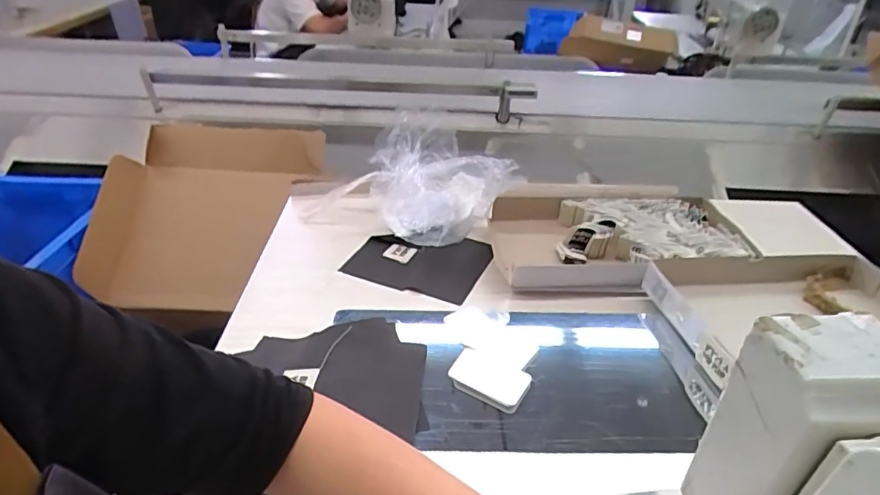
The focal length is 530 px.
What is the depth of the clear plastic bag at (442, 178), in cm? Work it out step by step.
Opposite edges: (373, 155), (487, 215)
True span ≈ 18.3 cm
Span in the image = √((487 - 373)² + (215 - 155)²) = 129 px
Depth = focal length × true span / span in the image = 530 × 18.3 / 129 = 75.2 cm
